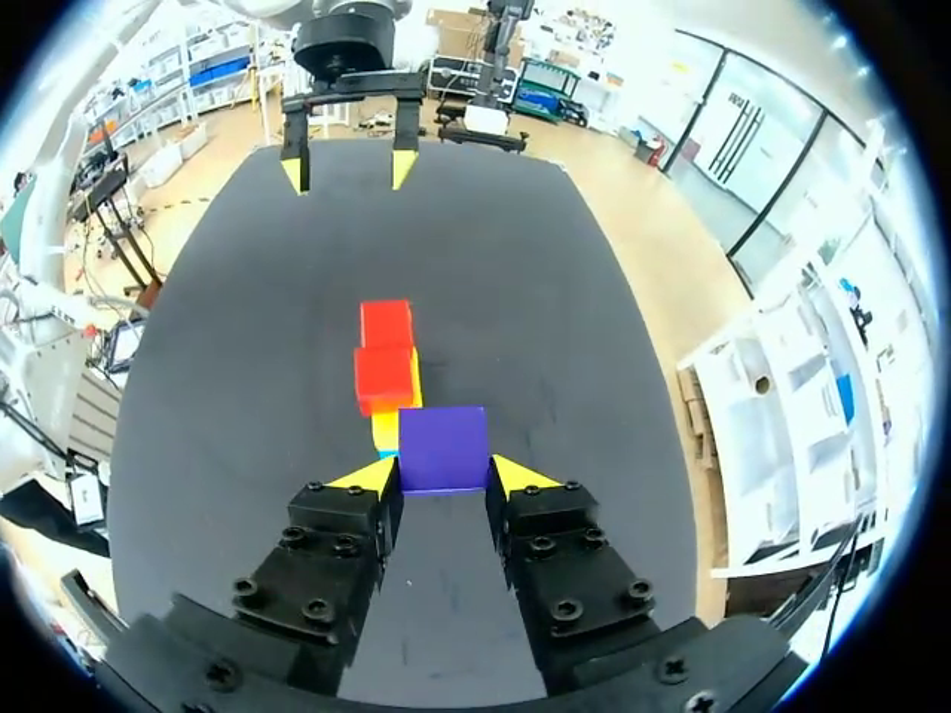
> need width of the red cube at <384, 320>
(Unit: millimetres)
29 mm
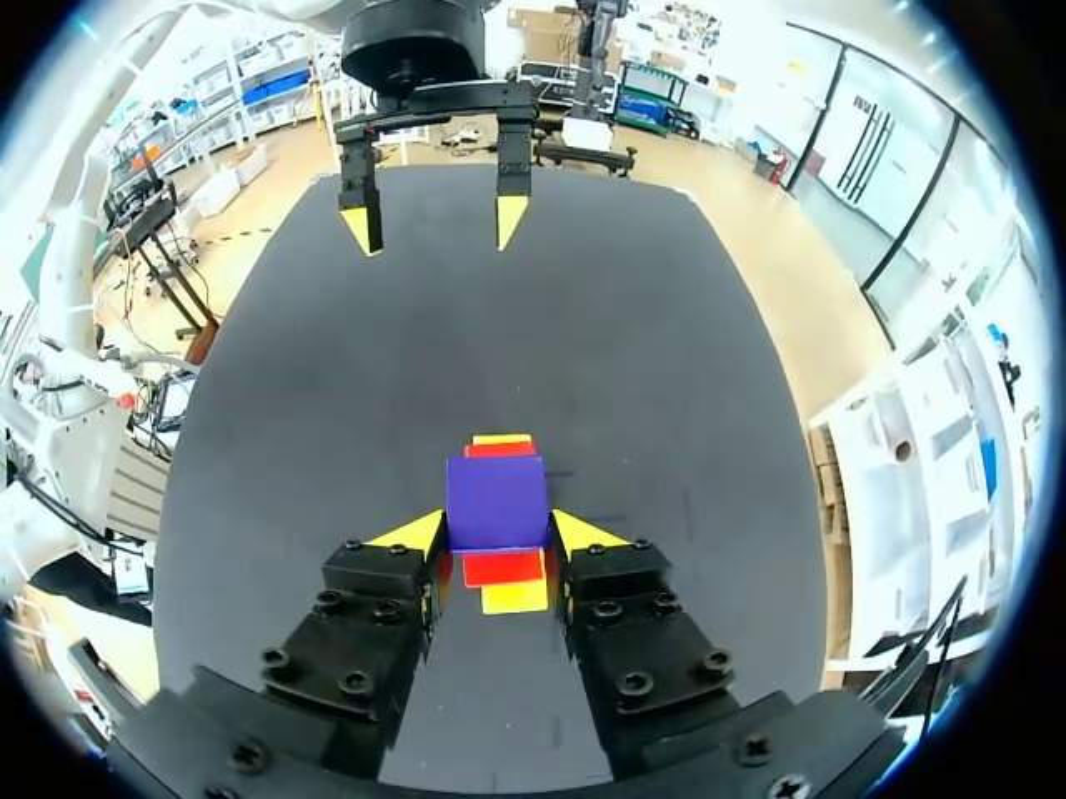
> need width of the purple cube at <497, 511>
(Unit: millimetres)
29 mm
